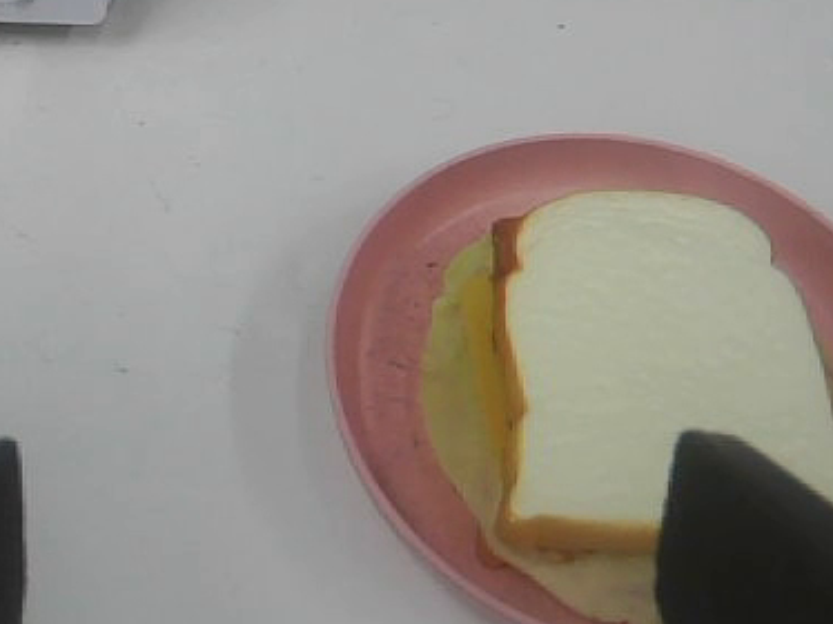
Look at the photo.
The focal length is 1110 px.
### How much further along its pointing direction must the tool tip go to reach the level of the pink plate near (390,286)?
29.1 cm

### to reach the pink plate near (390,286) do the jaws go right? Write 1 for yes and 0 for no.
1

